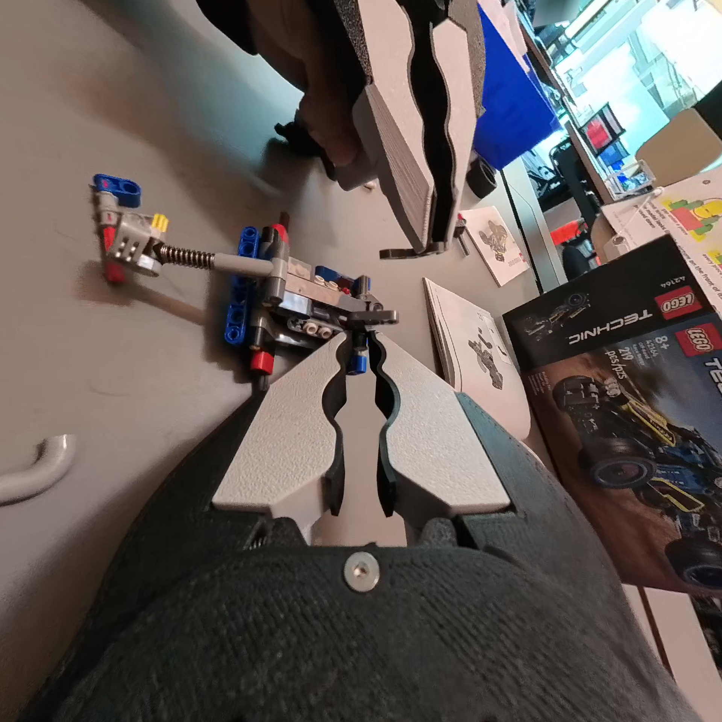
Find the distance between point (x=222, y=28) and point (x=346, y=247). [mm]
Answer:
131
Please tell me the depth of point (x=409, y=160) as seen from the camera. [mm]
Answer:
124
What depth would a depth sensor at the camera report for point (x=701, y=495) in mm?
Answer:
217
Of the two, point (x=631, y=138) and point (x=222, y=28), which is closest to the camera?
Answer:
point (x=222, y=28)
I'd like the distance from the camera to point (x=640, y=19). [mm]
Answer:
4004
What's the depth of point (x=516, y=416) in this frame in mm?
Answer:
256
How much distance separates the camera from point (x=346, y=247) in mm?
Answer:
217
